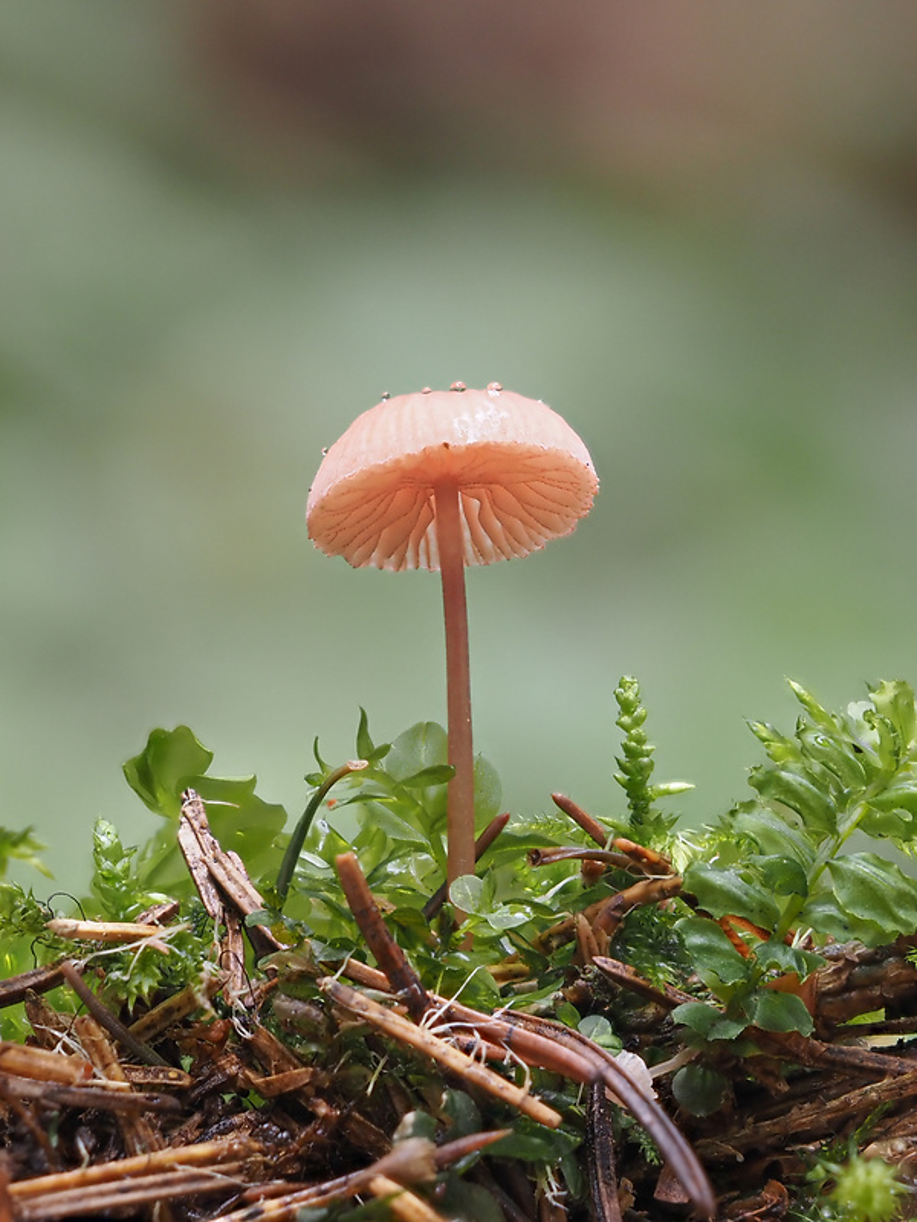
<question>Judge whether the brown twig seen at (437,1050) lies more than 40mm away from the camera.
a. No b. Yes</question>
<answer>b. Yes</answer>
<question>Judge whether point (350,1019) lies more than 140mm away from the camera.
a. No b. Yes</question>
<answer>a. No</answer>
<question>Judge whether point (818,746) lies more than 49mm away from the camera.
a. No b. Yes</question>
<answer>b. Yes</answer>
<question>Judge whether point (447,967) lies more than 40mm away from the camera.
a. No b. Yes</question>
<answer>b. Yes</answer>
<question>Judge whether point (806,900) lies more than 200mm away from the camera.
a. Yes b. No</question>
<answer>b. No</answer>
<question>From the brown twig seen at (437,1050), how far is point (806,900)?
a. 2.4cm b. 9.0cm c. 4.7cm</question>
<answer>a. 2.4cm</answer>
